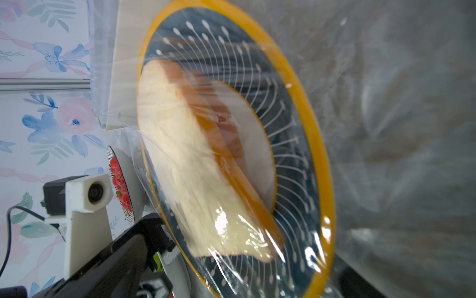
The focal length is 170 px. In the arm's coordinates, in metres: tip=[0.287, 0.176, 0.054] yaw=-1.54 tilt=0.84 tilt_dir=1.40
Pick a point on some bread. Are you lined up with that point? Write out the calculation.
Bread: at (227, 225)
Going straight down, the gripper lands at: (245, 230)
Gap right in the image ≈ -0.014 m
Gap up in the image ≈ -0.004 m
Image right, in the arm's axes = (cos(yaw), sin(yaw)) = (cos(-1.54), sin(-1.54)) = (0.031, -1.000)
Image up, in the arm's axes = (-sin(yaw), cos(yaw)) = (1.000, 0.031)
Move = gap right * image right + gap up * image up = -0.014 * (0.031, -1.000) + (-0.004) * (1.000, 0.031) = (-0.004, 0.014) m
Goal = tip + move = (0.287, 0.176) + (-0.004, 0.014) = (0.283, 0.190) m
Distance to move = sqrt((-0.004)^2 + 0.014^2) = 0.015 m
Lined up (within 0.02 m)? 0.015 < 0.02, so yes
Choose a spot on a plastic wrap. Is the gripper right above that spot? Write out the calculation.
Plastic wrap: at (382, 61)
Going straight down, the gripper lands at: (245, 230)
Gap right in the image ≈ 0.043 m
Gap up in the image ≈ 0.089 m
Image right, in the arm's axes = (cos(yaw), sin(yaw)) = (cos(-1.54), sin(-1.54)) = (0.031, -1.000)
Image up, in the arm's axes = (-sin(yaw), cos(yaw)) = (1.000, 0.031)
Move = gap right * image right + gap up * image up = 0.043 * (0.031, -1.000) + 0.089 * (1.000, 0.031) = (0.090, -0.040) m
Goal = tip + move = (0.287, 0.176) + (0.090, -0.040) = (0.377, 0.136) m
Distance to move = sqrt(0.090^2 + (-0.040)^2) = 0.098 m
Lined up (within 0.02 m)? 0.098 >= 0.02, so no
